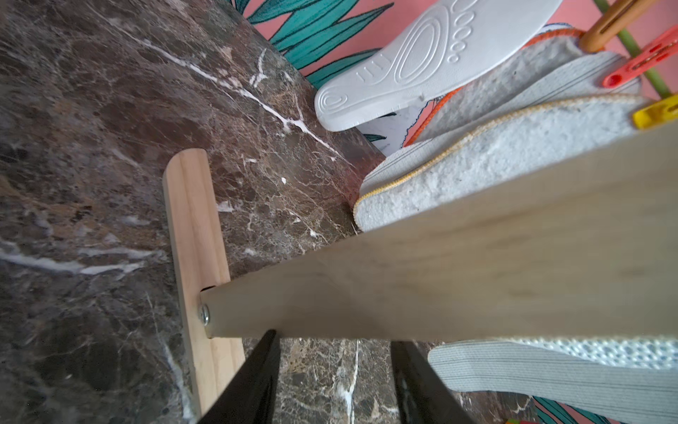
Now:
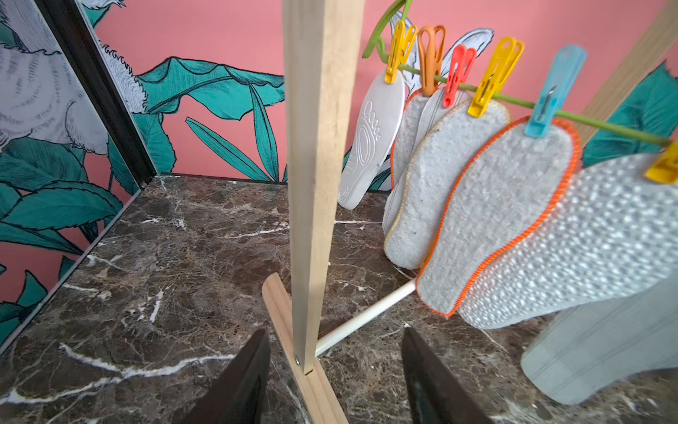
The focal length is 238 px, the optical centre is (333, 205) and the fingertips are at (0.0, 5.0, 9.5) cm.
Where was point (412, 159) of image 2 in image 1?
[491, 122]
